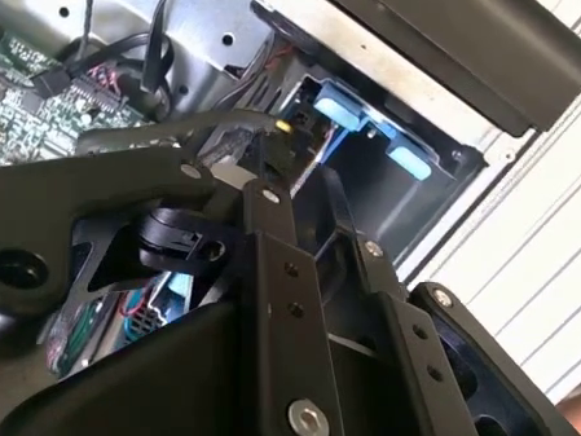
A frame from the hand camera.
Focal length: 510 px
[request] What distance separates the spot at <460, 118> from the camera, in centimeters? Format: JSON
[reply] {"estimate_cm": 16.6}
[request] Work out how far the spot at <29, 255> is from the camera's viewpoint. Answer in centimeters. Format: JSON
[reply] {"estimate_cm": 6.9}
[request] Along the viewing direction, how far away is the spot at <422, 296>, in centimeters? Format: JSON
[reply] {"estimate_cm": 11.4}
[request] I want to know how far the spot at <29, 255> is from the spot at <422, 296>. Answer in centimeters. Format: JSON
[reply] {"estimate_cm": 8.0}
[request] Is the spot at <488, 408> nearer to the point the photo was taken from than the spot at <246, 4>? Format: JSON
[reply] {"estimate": true}
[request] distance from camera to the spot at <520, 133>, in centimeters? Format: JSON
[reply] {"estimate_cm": 16.9}
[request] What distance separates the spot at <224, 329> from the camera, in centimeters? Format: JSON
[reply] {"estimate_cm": 8.2}
